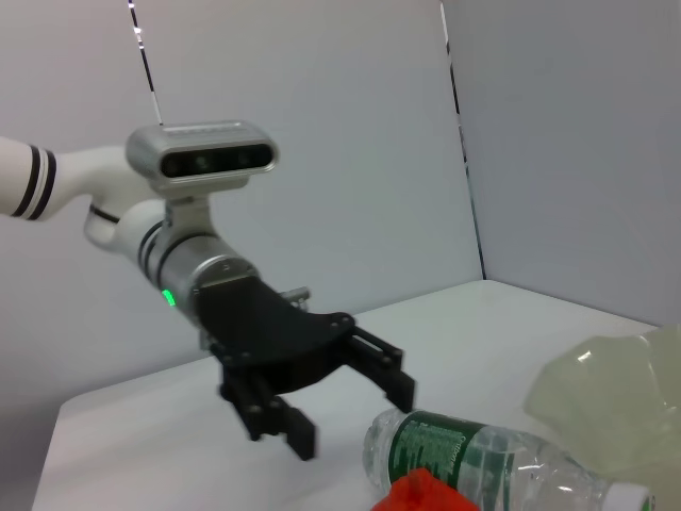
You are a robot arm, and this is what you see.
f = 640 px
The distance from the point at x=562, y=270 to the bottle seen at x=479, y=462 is 0.450m.
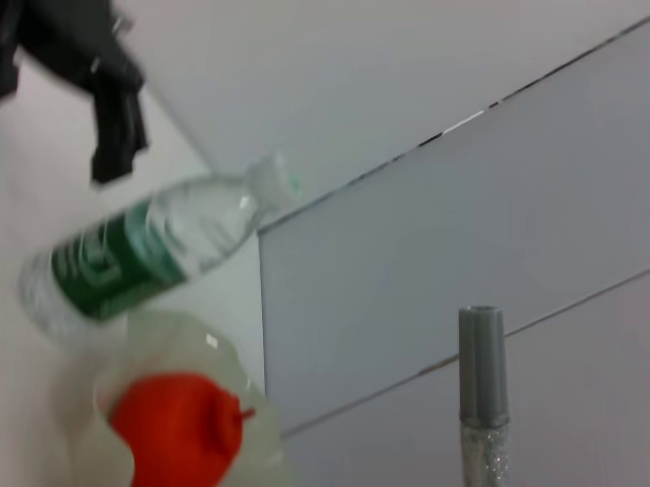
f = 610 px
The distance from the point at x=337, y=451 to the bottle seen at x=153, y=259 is 0.281m.
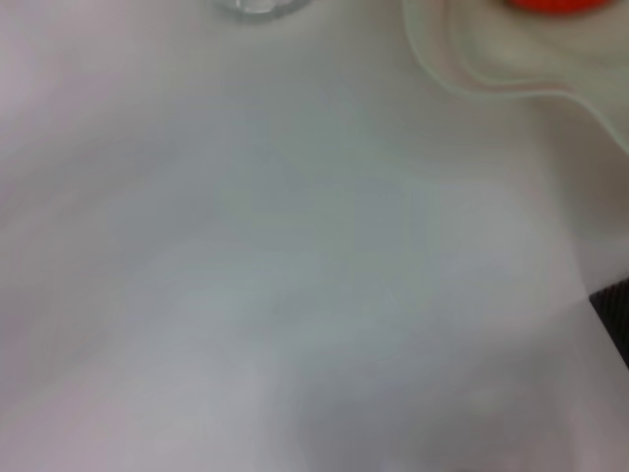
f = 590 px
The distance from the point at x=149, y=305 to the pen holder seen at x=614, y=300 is 0.162m.
